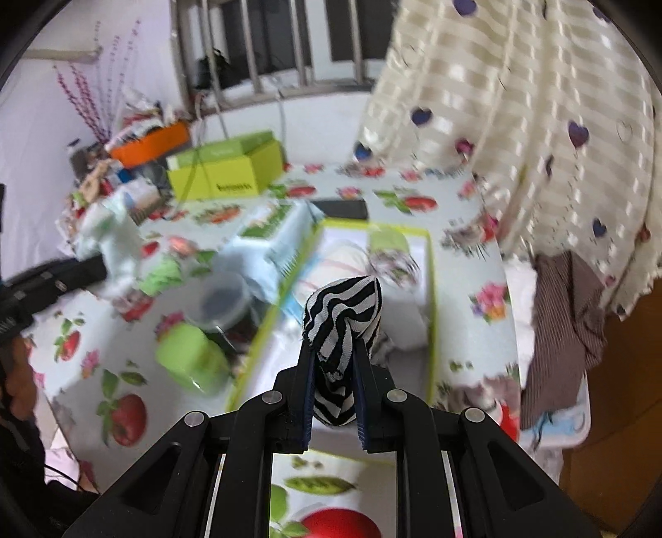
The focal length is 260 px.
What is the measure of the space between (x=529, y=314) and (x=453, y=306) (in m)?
0.31

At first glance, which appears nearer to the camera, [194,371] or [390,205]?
[194,371]

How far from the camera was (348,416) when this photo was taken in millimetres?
115

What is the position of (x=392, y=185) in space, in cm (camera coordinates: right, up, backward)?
(13.5, 20.7, -51.0)

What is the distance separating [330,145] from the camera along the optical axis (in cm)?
56.9

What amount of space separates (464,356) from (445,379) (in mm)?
33

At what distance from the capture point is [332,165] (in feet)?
1.99

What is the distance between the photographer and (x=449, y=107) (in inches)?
14.27

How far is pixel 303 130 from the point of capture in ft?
1.84

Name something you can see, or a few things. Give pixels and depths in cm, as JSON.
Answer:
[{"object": "black-and-white striped sock", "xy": [344, 323], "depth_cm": 11.3}]

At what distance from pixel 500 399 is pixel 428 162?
1.644ft

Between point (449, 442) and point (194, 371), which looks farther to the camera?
point (194, 371)

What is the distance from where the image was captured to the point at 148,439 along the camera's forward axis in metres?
0.17

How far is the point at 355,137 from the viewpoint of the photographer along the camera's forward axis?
53.2cm

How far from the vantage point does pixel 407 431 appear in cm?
6.0

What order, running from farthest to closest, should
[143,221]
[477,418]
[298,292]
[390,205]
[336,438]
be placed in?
1. [143,221]
2. [390,205]
3. [298,292]
4. [336,438]
5. [477,418]

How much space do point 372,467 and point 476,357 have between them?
143mm

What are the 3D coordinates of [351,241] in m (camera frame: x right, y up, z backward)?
(0.031, 0.057, -0.358)
